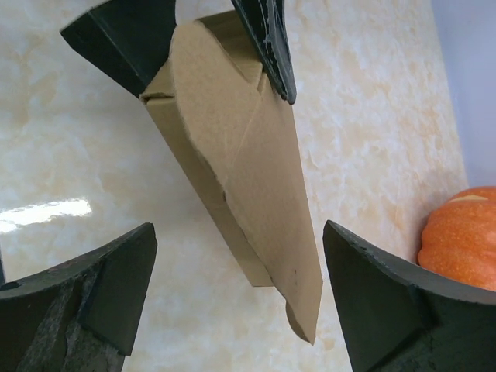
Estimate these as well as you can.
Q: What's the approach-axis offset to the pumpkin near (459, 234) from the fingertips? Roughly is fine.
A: 5 in
